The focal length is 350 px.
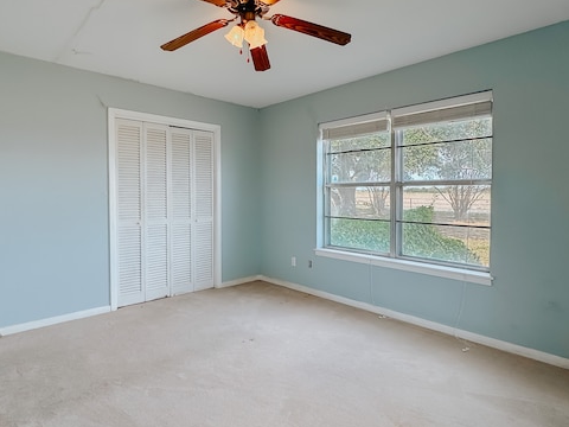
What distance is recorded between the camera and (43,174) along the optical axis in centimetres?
324

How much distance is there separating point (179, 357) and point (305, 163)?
102 inches

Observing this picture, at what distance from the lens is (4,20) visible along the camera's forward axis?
96.4 inches

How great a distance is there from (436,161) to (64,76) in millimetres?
3621

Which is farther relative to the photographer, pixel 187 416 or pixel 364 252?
pixel 364 252

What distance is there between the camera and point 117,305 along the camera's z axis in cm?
377

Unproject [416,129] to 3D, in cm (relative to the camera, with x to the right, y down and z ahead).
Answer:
(127, -81, 339)

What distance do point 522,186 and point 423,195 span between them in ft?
2.70

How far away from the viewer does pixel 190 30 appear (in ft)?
8.58

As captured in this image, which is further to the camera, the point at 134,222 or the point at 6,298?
the point at 134,222

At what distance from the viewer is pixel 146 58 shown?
3.13 meters

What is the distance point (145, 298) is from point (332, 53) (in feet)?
10.6

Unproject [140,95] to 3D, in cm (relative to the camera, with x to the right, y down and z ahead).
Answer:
(-158, -130, 381)

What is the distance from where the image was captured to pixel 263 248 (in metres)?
5.01

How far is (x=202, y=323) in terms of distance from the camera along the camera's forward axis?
3.40 m

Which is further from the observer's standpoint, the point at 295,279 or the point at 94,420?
the point at 295,279

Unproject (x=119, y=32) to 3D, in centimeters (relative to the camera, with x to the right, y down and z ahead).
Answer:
(-126, -138, 263)

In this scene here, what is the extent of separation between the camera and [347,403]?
2132 mm

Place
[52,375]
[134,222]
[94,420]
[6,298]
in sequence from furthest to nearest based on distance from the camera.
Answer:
[134,222]
[6,298]
[52,375]
[94,420]

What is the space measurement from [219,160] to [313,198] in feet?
4.38

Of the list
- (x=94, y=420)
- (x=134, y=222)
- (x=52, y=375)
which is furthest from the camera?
(x=134, y=222)

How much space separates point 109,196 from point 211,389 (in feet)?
7.68

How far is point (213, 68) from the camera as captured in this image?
335 cm
